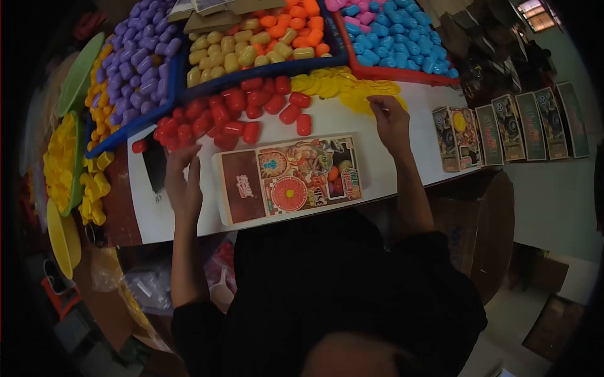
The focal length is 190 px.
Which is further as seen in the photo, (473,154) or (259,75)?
(473,154)

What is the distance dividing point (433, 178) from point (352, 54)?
379mm

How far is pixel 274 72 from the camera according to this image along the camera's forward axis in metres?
0.359

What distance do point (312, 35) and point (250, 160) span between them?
0.324m

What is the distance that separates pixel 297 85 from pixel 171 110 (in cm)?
28.3

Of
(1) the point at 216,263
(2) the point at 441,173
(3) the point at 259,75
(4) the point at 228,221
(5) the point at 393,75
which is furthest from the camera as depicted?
(1) the point at 216,263

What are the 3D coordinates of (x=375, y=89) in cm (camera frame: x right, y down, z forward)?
(14.6, -23.9, 41.0)

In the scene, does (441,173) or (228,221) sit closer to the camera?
(228,221)

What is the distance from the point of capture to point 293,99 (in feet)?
1.246

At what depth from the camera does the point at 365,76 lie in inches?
15.26

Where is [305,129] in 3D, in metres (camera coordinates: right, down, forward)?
(-0.021, -0.120, 0.387)

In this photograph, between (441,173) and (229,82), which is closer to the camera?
(229,82)

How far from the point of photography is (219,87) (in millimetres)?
324

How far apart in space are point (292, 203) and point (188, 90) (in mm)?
324

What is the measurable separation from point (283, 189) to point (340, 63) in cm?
29.9

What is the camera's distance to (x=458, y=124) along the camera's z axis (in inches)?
15.56

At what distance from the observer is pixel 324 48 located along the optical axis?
0.361 meters

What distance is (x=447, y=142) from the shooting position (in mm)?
431

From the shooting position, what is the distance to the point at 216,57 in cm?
27.9

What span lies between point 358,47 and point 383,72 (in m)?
0.085

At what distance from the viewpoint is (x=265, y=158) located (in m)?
0.330

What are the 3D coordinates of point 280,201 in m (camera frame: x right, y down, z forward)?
(-0.062, 0.023, 0.337)

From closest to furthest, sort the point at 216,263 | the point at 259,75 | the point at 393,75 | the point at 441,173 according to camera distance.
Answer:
the point at 259,75, the point at 393,75, the point at 441,173, the point at 216,263
